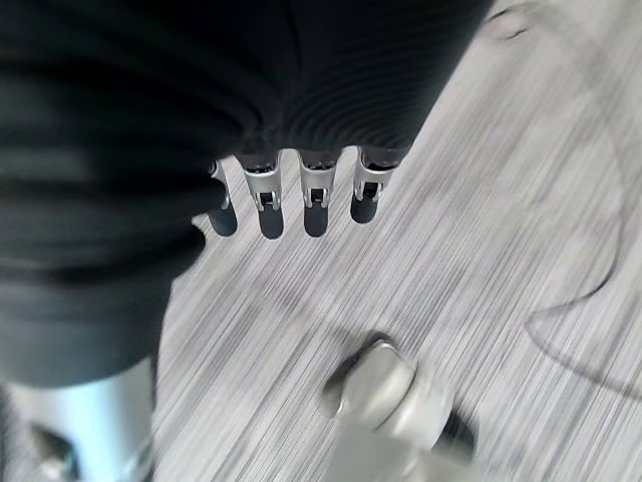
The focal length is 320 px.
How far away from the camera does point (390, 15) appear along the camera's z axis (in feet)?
0.199

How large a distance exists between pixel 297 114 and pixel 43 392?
0.260ft

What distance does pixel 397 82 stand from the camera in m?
0.074

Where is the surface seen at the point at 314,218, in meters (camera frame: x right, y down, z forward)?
(0.006, -0.027, 0.220)

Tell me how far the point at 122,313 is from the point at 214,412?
0.591 m

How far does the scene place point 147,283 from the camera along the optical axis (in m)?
0.061

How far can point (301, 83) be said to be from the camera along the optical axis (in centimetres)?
6.5

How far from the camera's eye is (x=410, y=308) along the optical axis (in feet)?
1.915

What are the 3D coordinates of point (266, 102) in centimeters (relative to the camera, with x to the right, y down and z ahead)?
(-0.8, -3.0, 6.3)

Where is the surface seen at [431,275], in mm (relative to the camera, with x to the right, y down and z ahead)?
(237, 36, 595)

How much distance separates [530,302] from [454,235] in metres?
0.179

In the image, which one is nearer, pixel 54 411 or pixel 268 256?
pixel 54 411

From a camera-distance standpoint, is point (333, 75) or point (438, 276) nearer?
point (333, 75)

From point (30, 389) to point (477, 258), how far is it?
658mm

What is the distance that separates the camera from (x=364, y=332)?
1.895 ft

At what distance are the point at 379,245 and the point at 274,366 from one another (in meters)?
0.299

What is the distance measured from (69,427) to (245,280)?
0.538m

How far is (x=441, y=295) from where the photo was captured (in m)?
0.587

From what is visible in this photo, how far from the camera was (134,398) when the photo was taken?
0.242ft

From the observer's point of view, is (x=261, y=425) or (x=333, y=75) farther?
(x=261, y=425)

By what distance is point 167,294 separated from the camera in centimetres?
6.7
